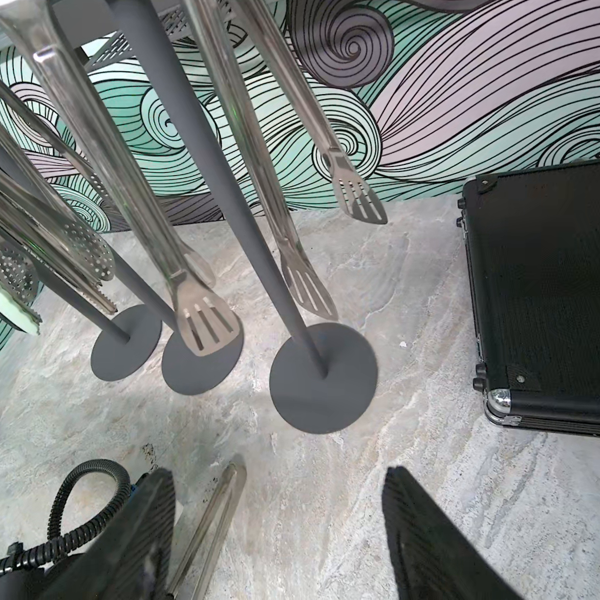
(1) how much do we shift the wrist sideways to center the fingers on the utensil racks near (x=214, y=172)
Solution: 1.5 inches left
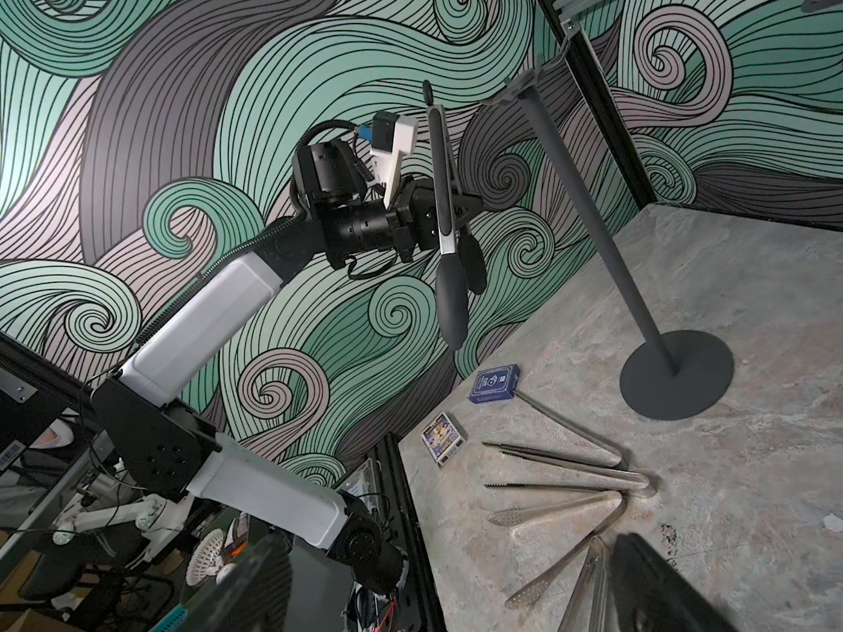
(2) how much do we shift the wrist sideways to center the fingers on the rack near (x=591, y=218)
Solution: 6.2 inches right
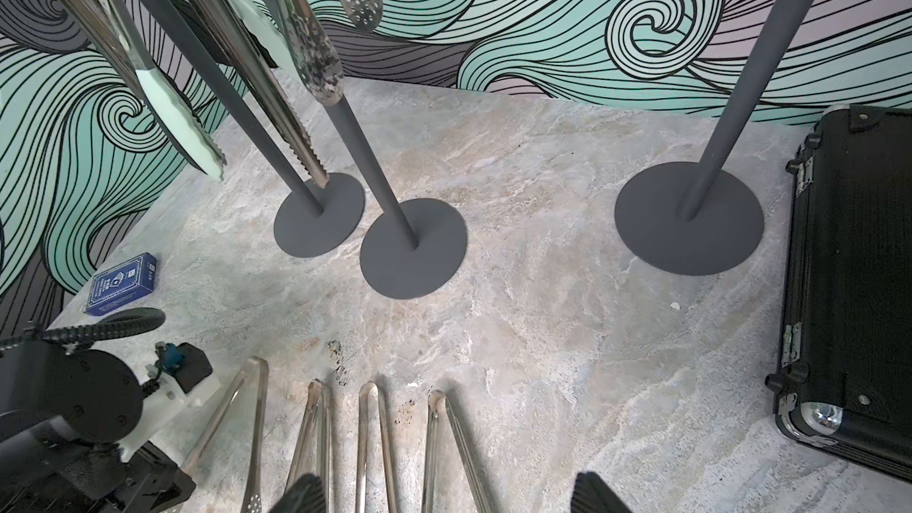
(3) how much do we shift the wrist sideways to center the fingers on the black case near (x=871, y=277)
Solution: 13.4 inches right
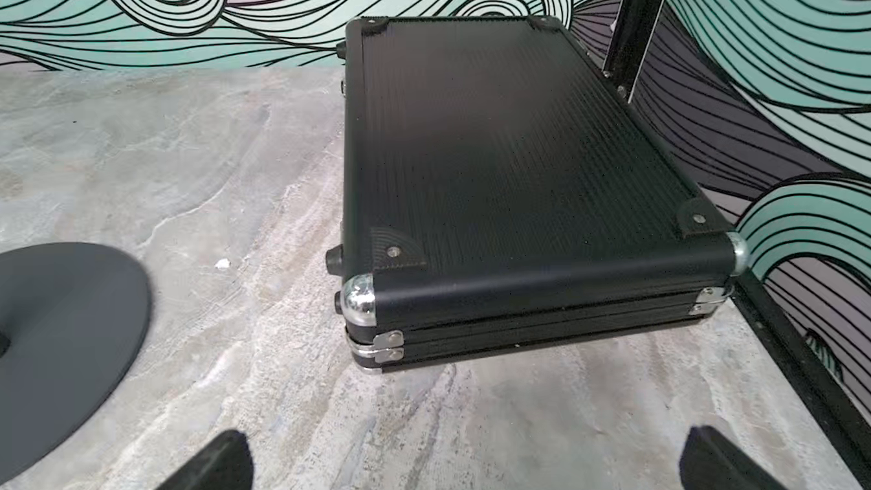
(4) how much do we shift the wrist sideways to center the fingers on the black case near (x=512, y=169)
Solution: 1.2 inches right
